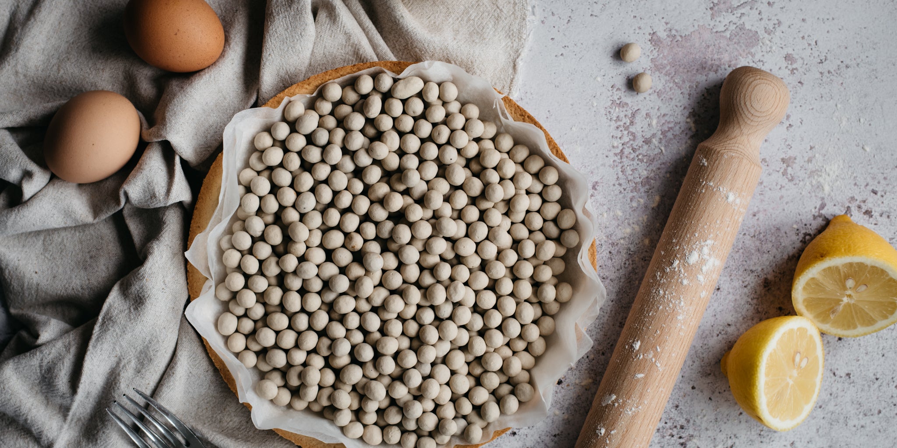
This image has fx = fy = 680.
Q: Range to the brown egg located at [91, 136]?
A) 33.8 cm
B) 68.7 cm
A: A
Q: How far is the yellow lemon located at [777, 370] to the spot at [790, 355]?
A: 1.4 cm.
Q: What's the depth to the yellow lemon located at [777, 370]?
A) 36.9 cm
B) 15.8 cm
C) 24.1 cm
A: A
